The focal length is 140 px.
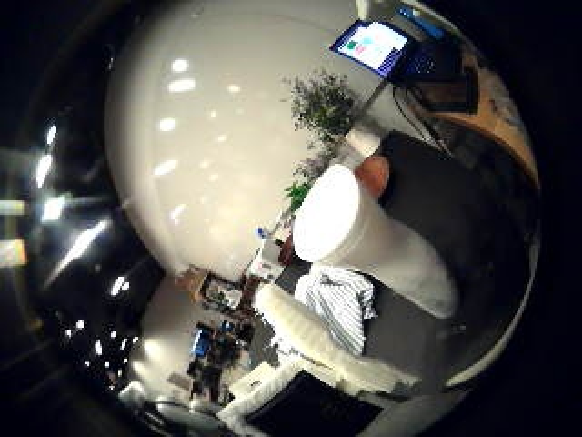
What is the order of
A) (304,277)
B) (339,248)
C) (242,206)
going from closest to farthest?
1. (339,248)
2. (304,277)
3. (242,206)

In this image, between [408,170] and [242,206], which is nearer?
[408,170]

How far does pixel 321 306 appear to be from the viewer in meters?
0.278

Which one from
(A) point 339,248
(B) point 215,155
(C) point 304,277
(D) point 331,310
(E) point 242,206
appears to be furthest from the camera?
(E) point 242,206

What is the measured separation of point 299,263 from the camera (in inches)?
27.54

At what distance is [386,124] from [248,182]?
2.758 ft

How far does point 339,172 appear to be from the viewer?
67 millimetres

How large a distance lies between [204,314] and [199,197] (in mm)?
5357

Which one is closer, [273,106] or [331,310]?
[331,310]

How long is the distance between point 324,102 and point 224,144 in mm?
609

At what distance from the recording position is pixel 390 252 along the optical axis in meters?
0.062

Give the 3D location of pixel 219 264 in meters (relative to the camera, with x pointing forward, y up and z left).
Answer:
(1.854, -0.736, 1.050)

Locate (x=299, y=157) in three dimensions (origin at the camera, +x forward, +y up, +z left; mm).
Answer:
(703, 311, -52)

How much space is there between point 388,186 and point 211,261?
2215 mm

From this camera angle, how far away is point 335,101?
0.367m

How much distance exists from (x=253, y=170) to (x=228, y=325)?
523.6 cm

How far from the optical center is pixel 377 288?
249mm

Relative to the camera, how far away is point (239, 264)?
168.1cm

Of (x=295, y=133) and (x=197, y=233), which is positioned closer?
(x=295, y=133)

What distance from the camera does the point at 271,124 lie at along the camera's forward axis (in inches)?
24.04

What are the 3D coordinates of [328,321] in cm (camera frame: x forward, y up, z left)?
(24.9, -23.2, -8.5)

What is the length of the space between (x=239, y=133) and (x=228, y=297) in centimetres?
162.9

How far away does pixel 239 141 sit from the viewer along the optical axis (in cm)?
69.3
